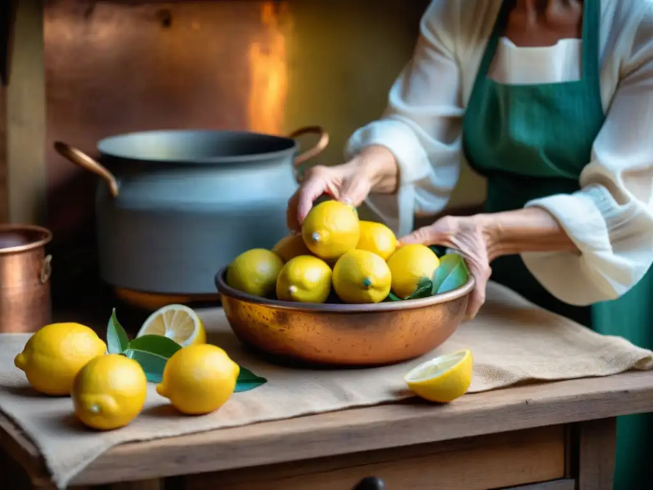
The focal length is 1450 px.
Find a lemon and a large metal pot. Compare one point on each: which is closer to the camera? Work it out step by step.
Lemon: pixel (58, 356), depth ≈ 153.2 cm
Large metal pot: pixel (188, 205), depth ≈ 187.2 cm
Comparison: 153.2 < 187.2
Answer: lemon
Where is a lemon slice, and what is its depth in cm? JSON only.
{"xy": [442, 377], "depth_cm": 152.4}
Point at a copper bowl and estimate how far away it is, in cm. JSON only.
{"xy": [345, 326], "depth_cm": 157.9}
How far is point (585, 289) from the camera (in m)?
1.866
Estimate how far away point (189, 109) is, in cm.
230.3
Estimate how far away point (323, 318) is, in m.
1.573
